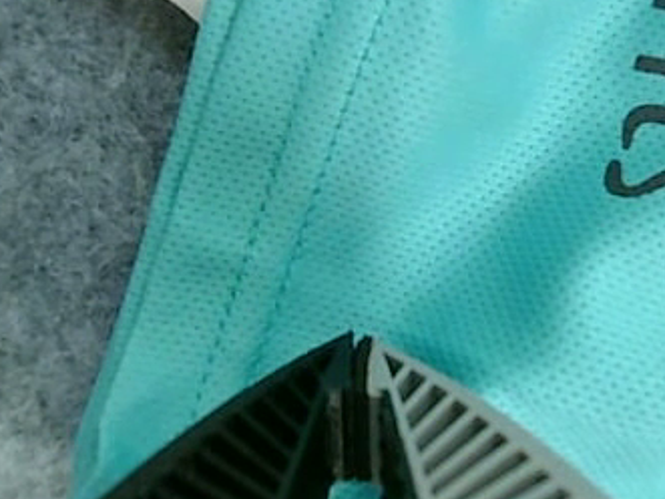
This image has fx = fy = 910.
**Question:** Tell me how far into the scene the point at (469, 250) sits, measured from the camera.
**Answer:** 0.126 m.

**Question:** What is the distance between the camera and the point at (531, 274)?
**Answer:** 0.125 m.

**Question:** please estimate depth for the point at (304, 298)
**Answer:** 0.126 m.

